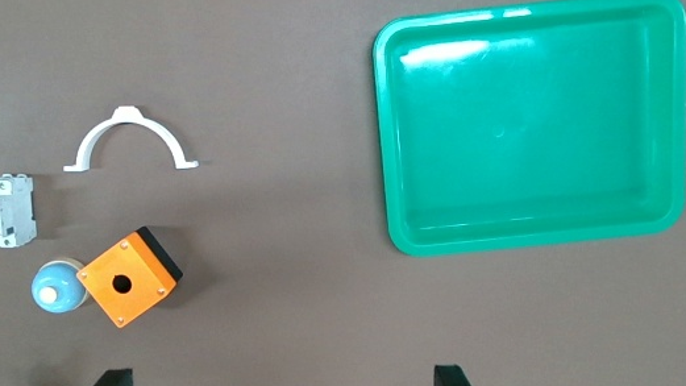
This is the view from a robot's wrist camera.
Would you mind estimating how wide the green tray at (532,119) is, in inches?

13.0

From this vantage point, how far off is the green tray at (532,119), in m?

0.578

